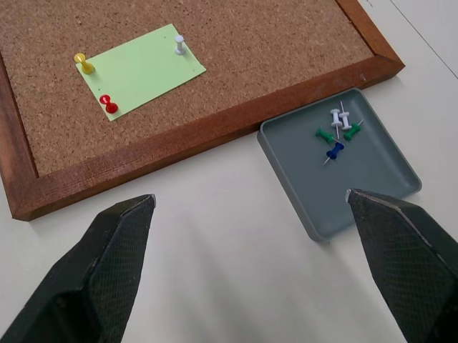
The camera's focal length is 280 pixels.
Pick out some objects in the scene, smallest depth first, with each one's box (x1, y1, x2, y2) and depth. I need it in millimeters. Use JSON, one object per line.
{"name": "red push pin", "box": [99, 94, 118, 114], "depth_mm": 184}
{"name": "yellow push pin", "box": [74, 53, 95, 74], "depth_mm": 188}
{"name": "blue push pin", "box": [323, 142, 344, 165], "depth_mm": 196}
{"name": "green paper note", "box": [77, 24, 206, 121], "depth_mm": 197}
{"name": "green push pin", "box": [315, 127, 338, 143], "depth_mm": 199}
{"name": "white push pin", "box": [331, 109, 342, 139], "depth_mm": 204}
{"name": "gray plastic tray", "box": [258, 89, 422, 241], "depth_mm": 204}
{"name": "white push pin", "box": [175, 35, 186, 55], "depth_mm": 205}
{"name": "green push pin", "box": [344, 119, 364, 141], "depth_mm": 207}
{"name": "white push pin", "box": [338, 101, 351, 131], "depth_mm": 208}
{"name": "cork board", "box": [0, 0, 404, 219], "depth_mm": 215}

